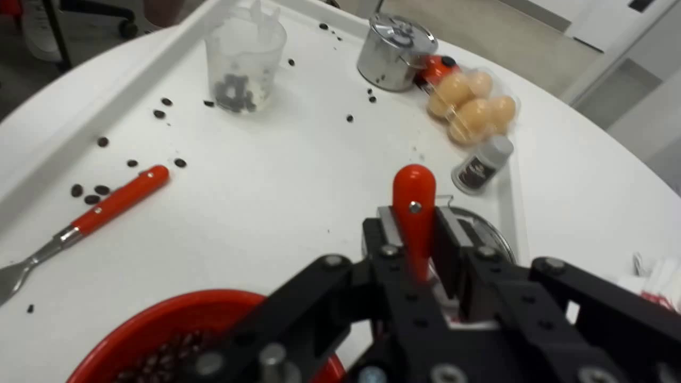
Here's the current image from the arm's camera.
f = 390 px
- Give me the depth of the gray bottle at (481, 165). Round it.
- 17 inches
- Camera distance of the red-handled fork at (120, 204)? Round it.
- 12 inches
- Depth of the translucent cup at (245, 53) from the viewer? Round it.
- 14 inches
